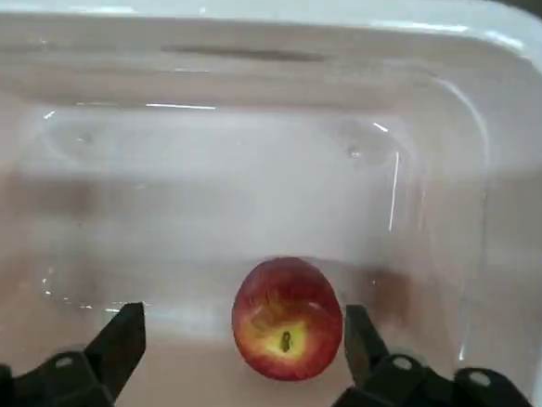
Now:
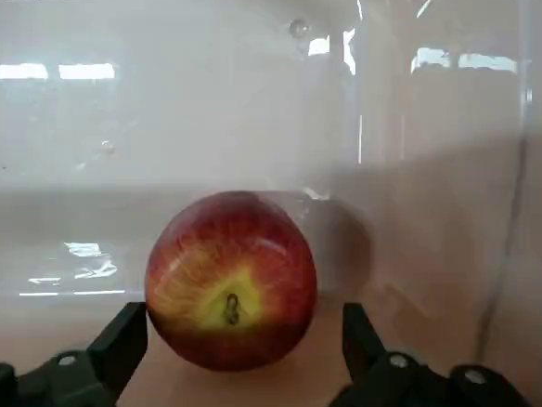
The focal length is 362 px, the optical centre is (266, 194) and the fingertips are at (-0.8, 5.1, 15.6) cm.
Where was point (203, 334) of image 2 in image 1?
[267, 356]
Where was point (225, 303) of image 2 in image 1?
[281, 337]
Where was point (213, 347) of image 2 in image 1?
[272, 364]
